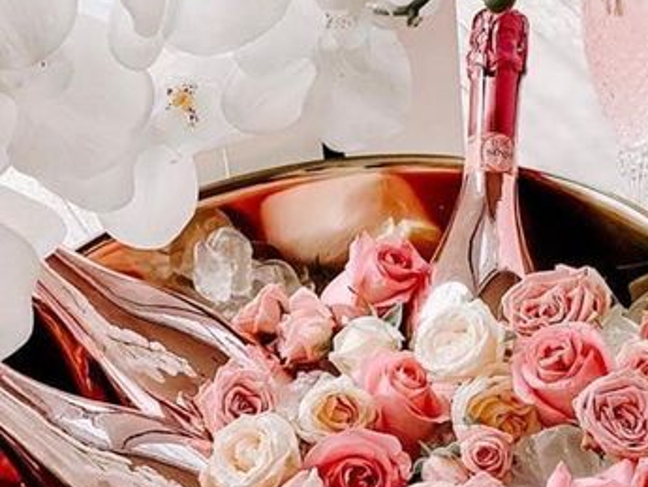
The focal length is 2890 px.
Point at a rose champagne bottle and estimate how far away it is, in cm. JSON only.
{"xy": [489, 168], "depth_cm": 152.2}
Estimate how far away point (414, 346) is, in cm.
149.2
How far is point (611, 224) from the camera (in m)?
1.543
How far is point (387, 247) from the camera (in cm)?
153.4
